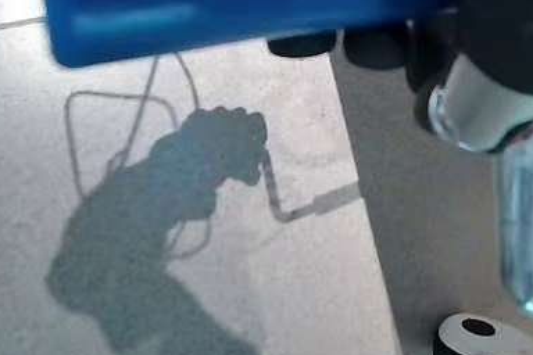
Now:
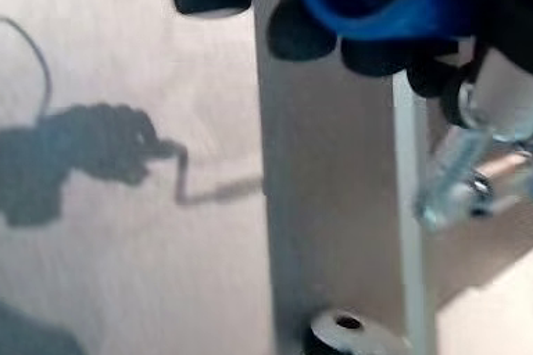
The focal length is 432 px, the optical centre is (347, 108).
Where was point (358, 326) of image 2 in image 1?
[490, 332]
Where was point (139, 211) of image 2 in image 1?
[243, 234]
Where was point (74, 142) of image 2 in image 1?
[172, 177]
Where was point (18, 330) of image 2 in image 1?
out of view
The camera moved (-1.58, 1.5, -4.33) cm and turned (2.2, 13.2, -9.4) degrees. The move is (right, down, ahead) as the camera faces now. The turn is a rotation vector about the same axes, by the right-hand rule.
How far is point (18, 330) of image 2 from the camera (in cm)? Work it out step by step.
Same point in image 1: out of view, so can't triangulate
Depth by eye ≈ 41.1 cm
